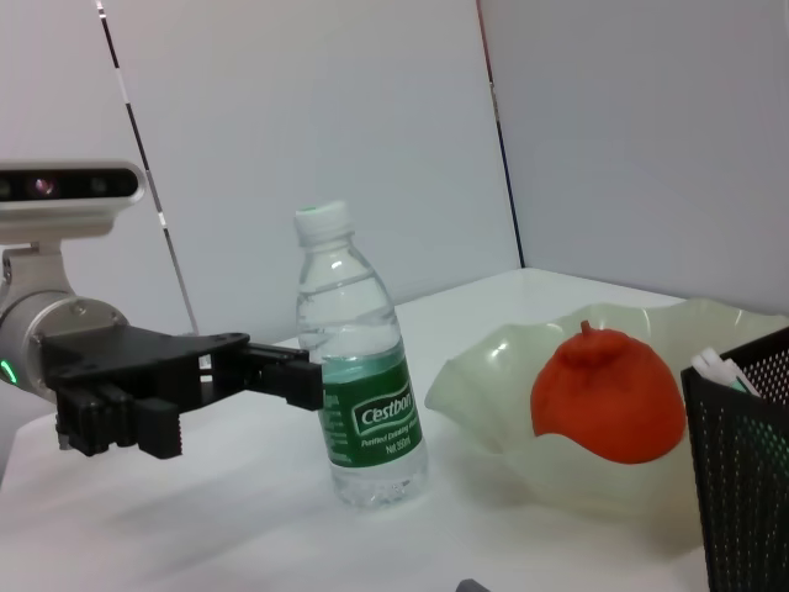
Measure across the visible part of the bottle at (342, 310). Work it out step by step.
Physical size ≈ 17.6 cm
Endpoints: (317, 207), (391, 502)
Size in the image = √((391 - 317)² + (502 - 207)²) = 304 px
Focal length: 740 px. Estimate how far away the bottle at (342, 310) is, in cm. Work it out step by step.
Depth = focal length × physical size / size in the image = 740 × 17.6 / 304 = 42.8 cm
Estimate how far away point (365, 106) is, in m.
0.84
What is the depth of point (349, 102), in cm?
83.1
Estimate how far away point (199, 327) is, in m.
0.83
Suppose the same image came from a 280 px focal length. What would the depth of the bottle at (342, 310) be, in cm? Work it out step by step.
Depth = focal length × physical size / size in the image = 280 × 17.6 / 304 = 16.2 cm
